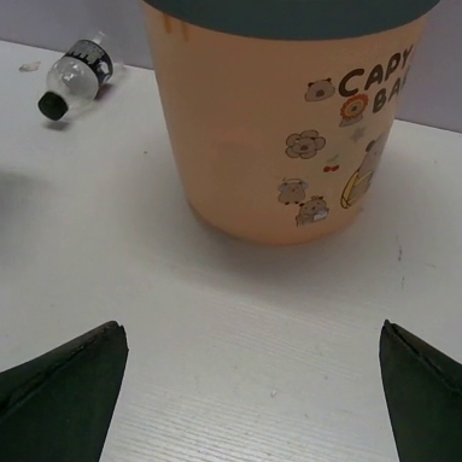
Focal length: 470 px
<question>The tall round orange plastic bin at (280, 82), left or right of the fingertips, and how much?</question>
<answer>Just about 1.1 centimeters right.</answer>
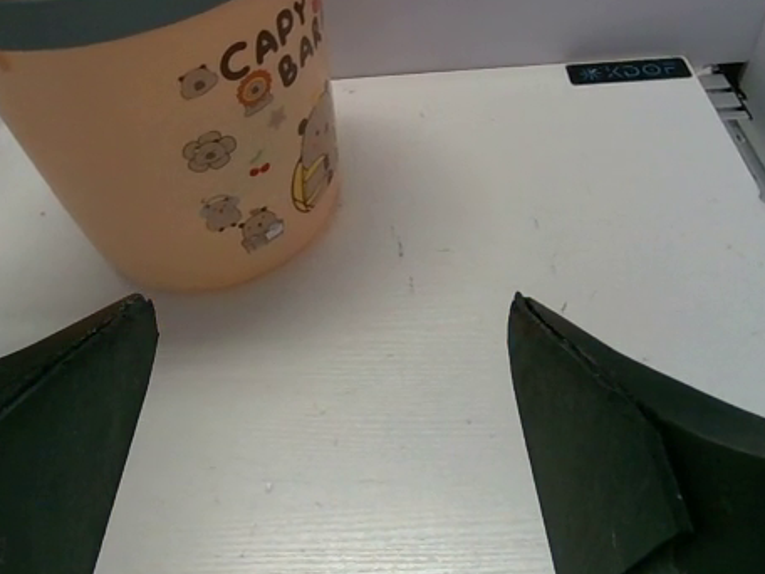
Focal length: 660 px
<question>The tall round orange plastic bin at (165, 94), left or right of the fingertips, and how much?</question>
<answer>Just about 9.8 centimeters left.</answer>
